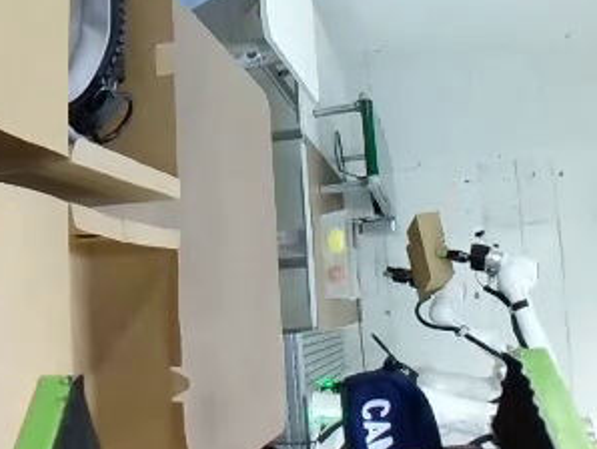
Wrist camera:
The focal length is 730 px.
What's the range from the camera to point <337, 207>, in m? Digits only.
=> 2.308
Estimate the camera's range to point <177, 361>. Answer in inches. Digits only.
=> 22.5
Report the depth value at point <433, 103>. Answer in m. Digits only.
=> 3.644
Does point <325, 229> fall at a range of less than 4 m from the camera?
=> Yes.
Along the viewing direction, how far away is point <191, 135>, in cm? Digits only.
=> 86.6
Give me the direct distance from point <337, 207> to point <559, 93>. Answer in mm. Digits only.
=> 1840
